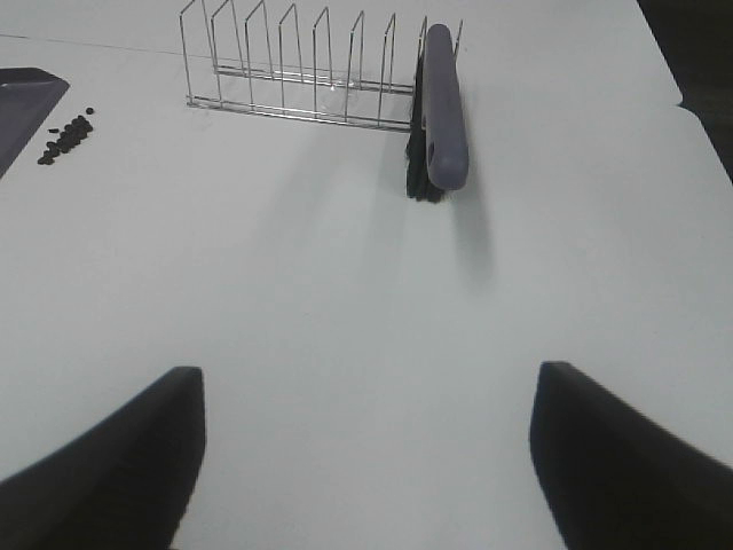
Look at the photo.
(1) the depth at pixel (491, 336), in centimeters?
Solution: Approx. 45.0 centimeters.
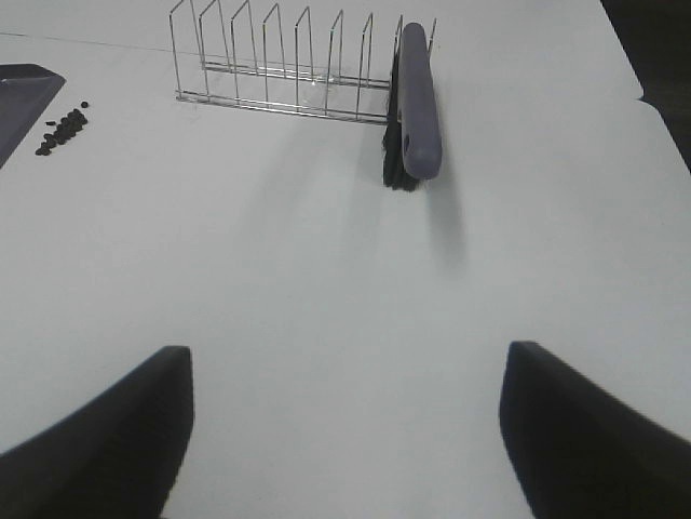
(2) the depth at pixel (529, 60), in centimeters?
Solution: Approx. 77.4 centimeters.
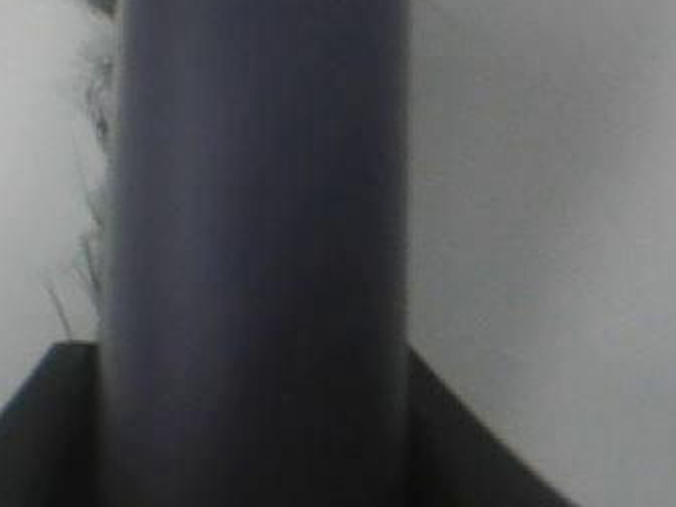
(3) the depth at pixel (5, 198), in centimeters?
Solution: Approx. 17.6 centimeters.
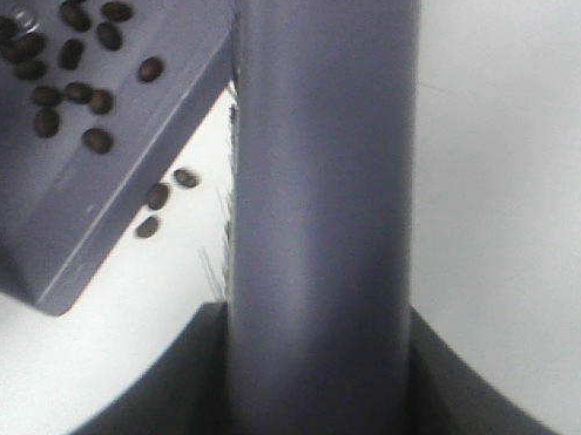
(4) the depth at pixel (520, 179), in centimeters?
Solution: Approx. 22.9 centimeters.
